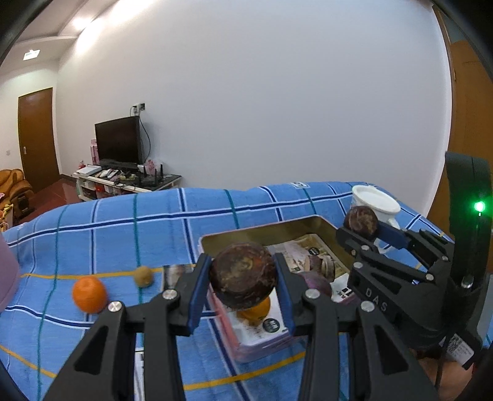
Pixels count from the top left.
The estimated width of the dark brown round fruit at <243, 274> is 4 centimetres.
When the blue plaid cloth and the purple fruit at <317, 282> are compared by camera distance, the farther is the blue plaid cloth.
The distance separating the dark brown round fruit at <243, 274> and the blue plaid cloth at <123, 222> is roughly 23 centimetres.
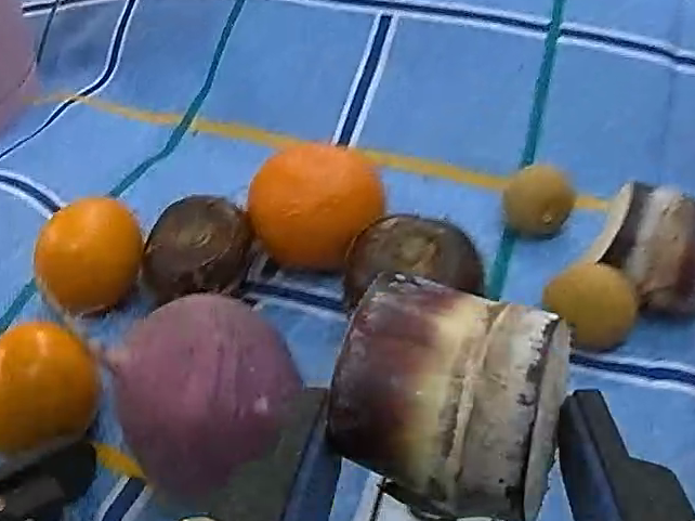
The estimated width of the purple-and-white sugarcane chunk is 4 centimetres.
